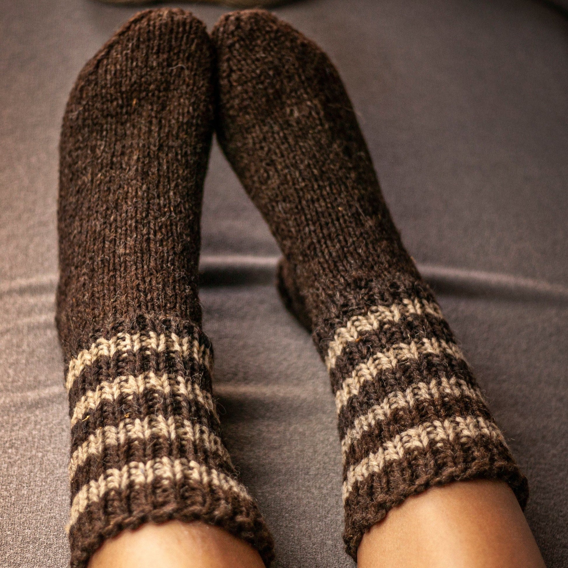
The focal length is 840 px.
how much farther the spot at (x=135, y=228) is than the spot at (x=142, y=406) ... 8.2 cm
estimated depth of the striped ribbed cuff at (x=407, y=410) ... 46.0 cm
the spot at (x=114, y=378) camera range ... 45.7 cm
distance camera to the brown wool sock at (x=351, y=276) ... 52.2 cm
